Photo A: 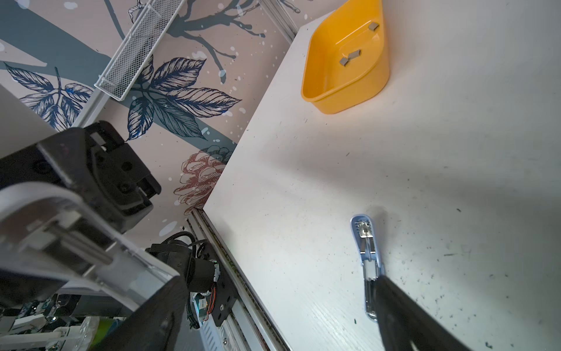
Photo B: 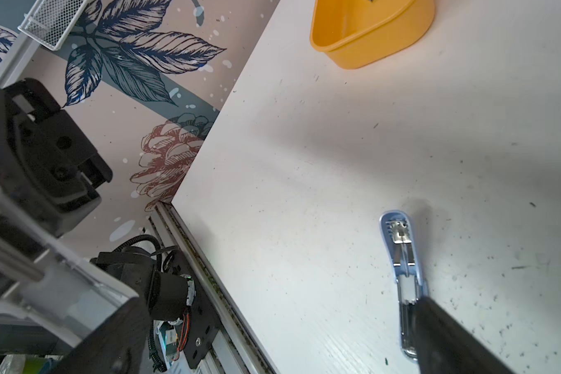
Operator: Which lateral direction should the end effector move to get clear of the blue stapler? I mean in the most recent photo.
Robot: Left.
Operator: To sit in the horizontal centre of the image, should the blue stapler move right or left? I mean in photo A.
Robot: Left.
